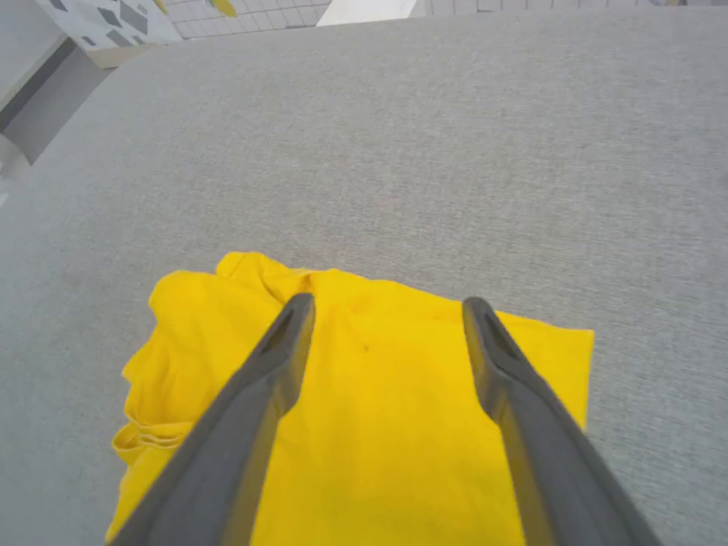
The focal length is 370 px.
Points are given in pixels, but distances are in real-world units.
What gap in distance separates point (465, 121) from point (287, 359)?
0.222 m

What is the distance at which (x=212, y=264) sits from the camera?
26.1cm

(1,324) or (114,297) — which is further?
(1,324)

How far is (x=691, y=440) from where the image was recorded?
0.145 metres

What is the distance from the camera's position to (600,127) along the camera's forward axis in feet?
0.719

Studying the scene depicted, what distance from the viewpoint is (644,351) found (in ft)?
0.533

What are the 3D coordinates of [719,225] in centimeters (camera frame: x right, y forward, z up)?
(17.5, 17.4, 2.3)

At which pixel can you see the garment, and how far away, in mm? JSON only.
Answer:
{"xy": [375, 425], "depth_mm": 170}

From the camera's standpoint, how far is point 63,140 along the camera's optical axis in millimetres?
437

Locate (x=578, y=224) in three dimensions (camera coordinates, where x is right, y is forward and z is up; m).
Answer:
(0.114, 0.196, 0.026)

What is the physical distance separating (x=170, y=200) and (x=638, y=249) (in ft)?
1.057

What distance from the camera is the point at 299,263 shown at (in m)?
0.238

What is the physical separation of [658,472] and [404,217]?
17.1cm

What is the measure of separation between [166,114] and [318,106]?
175 mm

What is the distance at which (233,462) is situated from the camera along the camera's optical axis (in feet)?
0.202

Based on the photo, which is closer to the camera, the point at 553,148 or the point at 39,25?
the point at 553,148

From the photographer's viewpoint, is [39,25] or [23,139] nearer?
[23,139]

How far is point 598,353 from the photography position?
0.168 m
